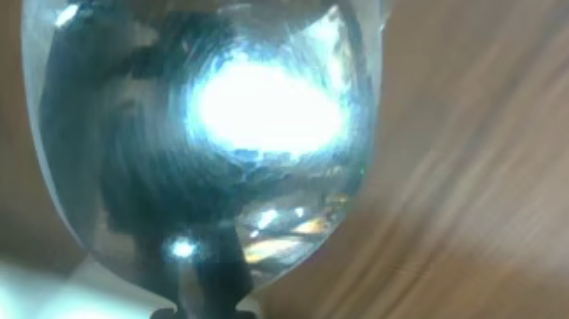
The camera sees the surface at x=364, y=212 at a depth of 9.0 inches.
The surface at x=362, y=302 appears at a camera distance of 10.1 inches.
In this photo, of the surface at x=9, y=99 and the surface at x=230, y=16, the one closer to the camera is the surface at x=230, y=16.
The distance between the lens and the surface at x=427, y=318 is 10.2 inches.
The camera depth at the surface at x=529, y=104 is 7.9 inches.
In camera coordinates, the surface at x=227, y=132 has a depth of 2.5 inches.
